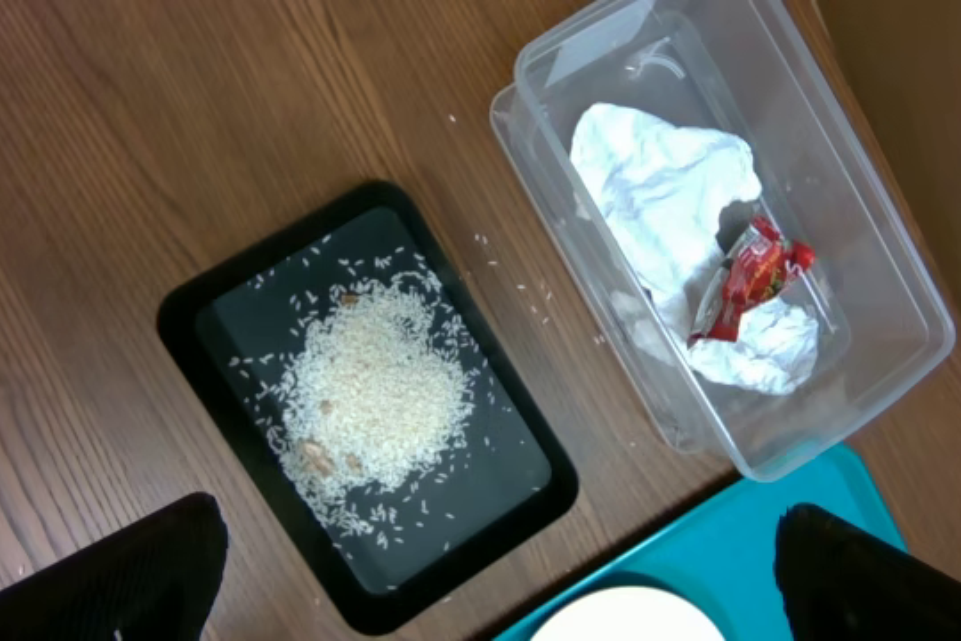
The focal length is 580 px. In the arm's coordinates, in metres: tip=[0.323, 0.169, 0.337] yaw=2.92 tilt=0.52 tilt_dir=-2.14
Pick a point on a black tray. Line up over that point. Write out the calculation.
Black tray: pixel (226, 317)
Spot straight below the gripper: (414, 383)
Gap right in the picture ~ -0.131 m
Gap up in the picture ~ 0.046 m
Picture right, in the arm's axes = (cos(yaw), sin(yaw)) = (cos(2.92), sin(2.92)) = (-0.976, 0.220)
Picture up, in the arm's axes = (-sin(yaw), cos(yaw)) = (-0.220, -0.976)
Move = gap right * picture right + gap up * picture up = -0.131 * (-0.976, 0.220) + 0.046 * (-0.220, -0.976) = (0.118, -0.074) m
Target = tip + move = (0.323, 0.169) + (0.118, -0.074) = (0.441, 0.095) m
Length of the move = sqrt(0.118**2 + (-0.074)**2) = 0.139 m
Lined up already (within 0.02 m)? 0.139 >= 0.02, so no
